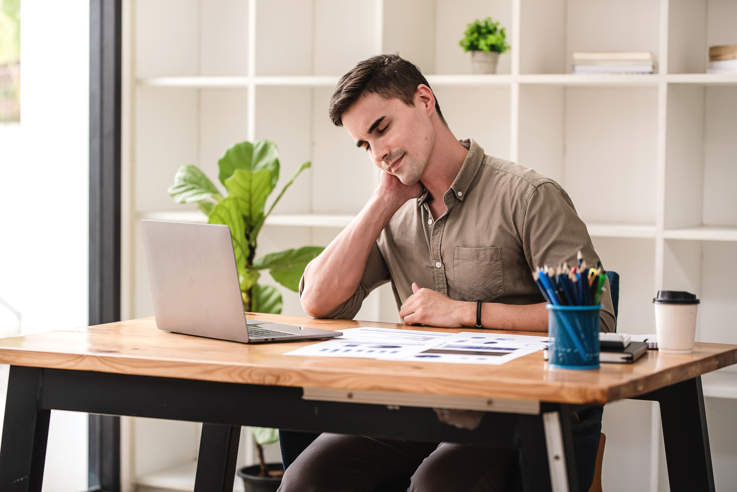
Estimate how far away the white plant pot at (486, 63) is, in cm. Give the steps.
Endpoints: (470, 54), (499, 54)
Physical size ~ 8.8 cm
Size in the image = 499 - 470 = 29 px
Focal length ~ 2110 px
Depth = focal length * physical size / size in the image = 2110 * 8.8 / 29 = 640.3 cm
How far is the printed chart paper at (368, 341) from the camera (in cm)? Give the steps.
Endpoints: (286, 354), (452, 333)
Physical size ~ 39.0 cm
Size in the image = sqrt((452 - 286)**2 + (354 - 333)**2) = 167 px
Depth = focal length * physical size / size in the image = 2110 * 39.0 / 167 = 492.8 cm
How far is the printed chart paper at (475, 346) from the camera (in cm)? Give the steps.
Endpoints: (403, 359), (548, 338)
Physical size ~ 33.4 cm
Size in the image = sqrt((548 - 403)**2 + (359 - 338)**2) = 147 px
Depth = focal length * physical size / size in the image = 2110 * 33.4 / 147 = 479.4 cm
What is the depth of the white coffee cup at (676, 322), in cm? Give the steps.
Endpoints: (676, 290), (676, 353)
Physical size ~ 14.4 cm
Size in the image = 353 - 290 = 63 px
Depth = focal length * physical size / size in the image = 2110 * 14.4 / 63 = 482.3 cm
